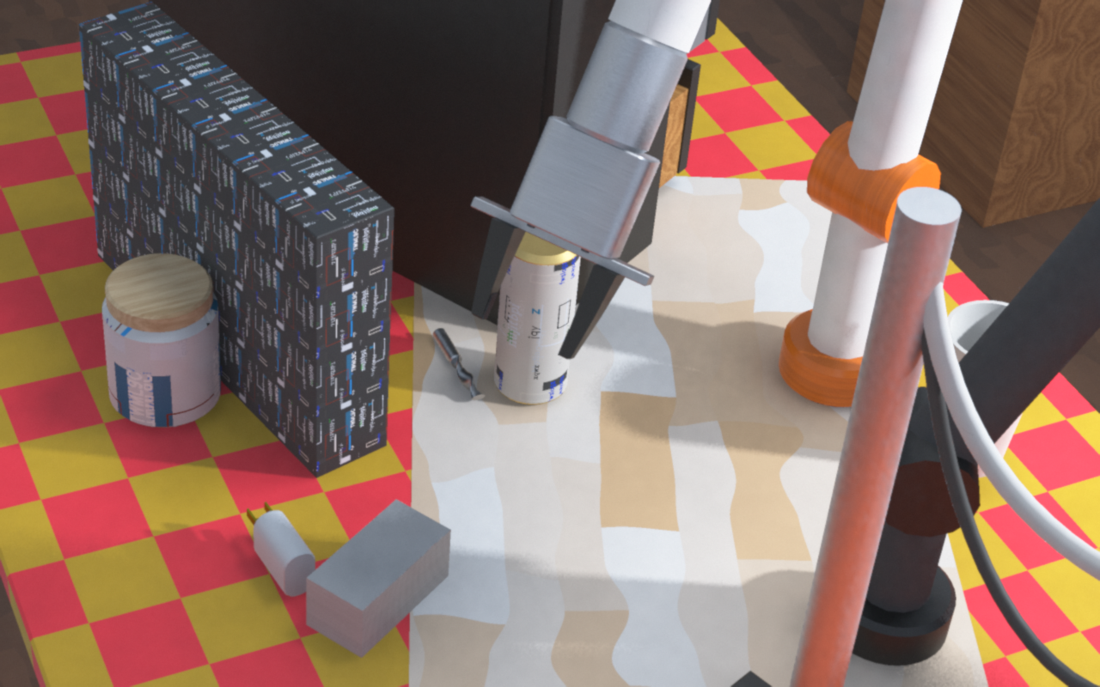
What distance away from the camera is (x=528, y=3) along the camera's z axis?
1.358 m

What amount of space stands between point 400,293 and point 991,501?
0.464 m

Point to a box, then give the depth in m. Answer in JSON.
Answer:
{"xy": [247, 229], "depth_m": 1.342}

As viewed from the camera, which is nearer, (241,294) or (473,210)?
(241,294)

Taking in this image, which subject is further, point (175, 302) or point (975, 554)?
point (175, 302)

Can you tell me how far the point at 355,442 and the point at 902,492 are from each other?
389 millimetres

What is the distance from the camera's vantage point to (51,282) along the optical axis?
5.050 feet

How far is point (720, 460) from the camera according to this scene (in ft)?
4.727

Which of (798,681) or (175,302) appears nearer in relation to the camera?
(798,681)

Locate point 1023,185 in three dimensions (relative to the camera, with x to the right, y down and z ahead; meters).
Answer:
(0.714, -0.238, 3.101)

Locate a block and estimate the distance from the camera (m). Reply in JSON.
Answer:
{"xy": [377, 577], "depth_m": 1.271}

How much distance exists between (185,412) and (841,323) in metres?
0.465

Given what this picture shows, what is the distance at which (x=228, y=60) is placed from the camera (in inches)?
61.91

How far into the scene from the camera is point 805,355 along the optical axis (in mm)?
1482

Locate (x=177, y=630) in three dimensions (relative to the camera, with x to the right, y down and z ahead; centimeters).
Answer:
(-23.2, 17.9, 128.4)

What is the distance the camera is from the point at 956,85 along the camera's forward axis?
3.101 m

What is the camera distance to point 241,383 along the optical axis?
1440 mm

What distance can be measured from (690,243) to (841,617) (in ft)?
1.838

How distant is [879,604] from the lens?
1.294m
